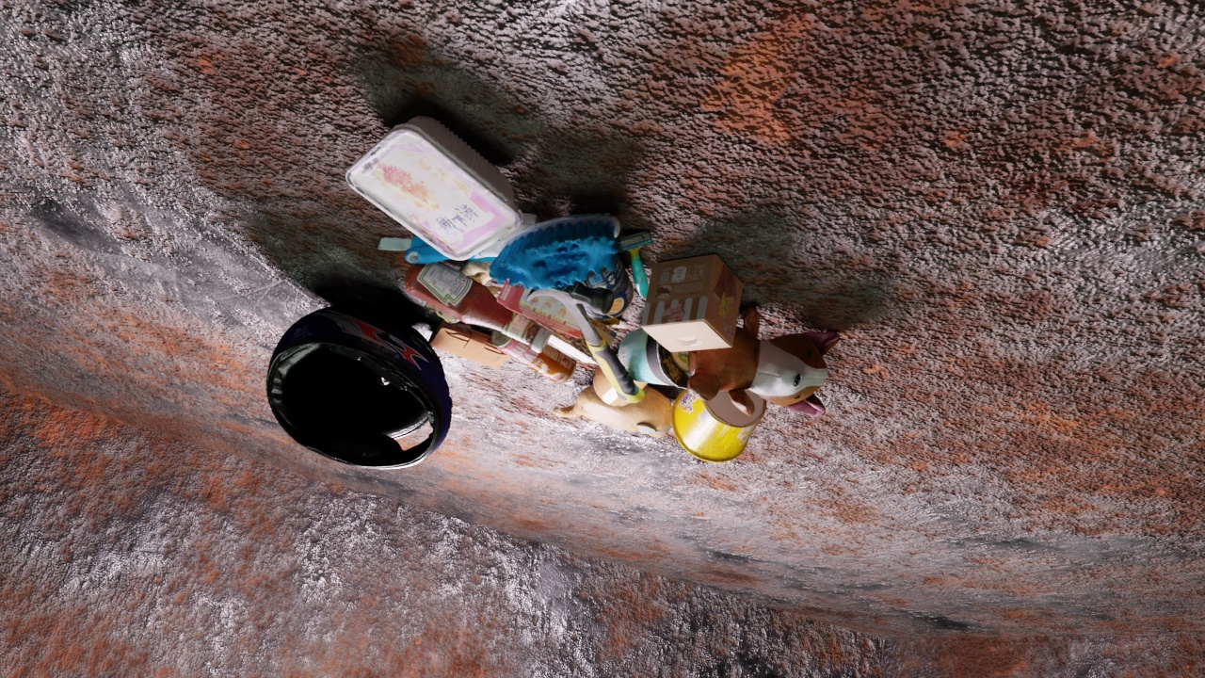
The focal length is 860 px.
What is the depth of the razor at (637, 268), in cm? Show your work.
Edges: (631, 234), (647, 297)
Real span across the line of sight ≈ 8.3 cm
Span in the image = √((647 - 631)² + (297 - 234)²) = 65 px
Distance = focal length × real span / span in the image = 860 × 8.3 / 65 = 109.8 cm
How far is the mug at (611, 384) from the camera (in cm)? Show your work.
Edges: (595, 372), (641, 400)
Real span across the line of sight ≈ 8.6 cm
Span in the image = √((641 - 595)² + (400 - 372)²) = 54 px
Distance = focal length × real span / span in the image = 860 × 8.6 / 54 = 137.0 cm
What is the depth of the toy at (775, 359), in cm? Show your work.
Edges: (688, 363), (826, 363)
Real span across the line of sight ≈ 18.4 cm
Span in the image = 826 - 688 = 138 px
Distance = focal length × real span / span in the image = 860 × 18.4 / 138 = 114.7 cm
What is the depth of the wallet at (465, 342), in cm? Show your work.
Edges: (434, 333), (509, 358)
Real span across the line of sight ≈ 13.4 cm
Span in the image = √((509 - 434)² + (358 - 333)²) = 79 px
Distance = focal length × real span / span in the image = 860 × 13.4 / 79 = 145.9 cm
